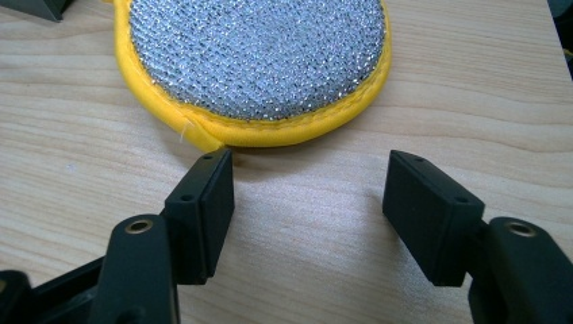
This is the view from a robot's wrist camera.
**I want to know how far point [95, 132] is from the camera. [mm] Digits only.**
125

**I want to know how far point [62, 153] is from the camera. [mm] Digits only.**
120

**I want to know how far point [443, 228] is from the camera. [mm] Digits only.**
68

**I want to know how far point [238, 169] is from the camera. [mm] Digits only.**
119

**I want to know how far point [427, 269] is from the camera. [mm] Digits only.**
74

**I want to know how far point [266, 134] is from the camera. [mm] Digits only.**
110

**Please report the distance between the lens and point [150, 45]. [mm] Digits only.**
112

